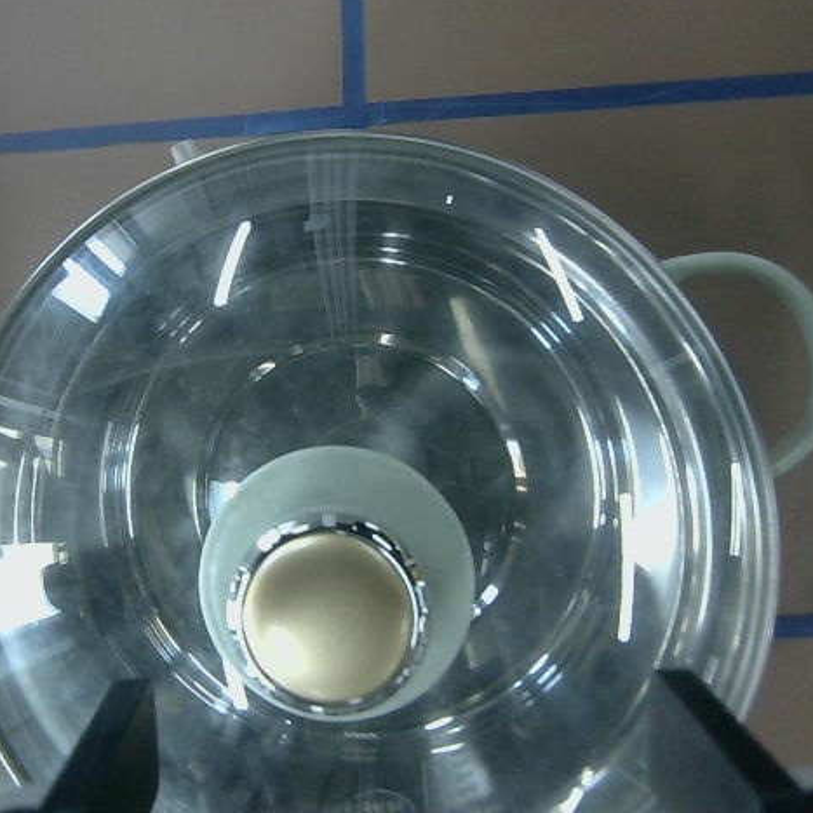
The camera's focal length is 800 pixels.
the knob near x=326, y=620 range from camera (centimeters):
17.0
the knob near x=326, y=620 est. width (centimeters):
3.8
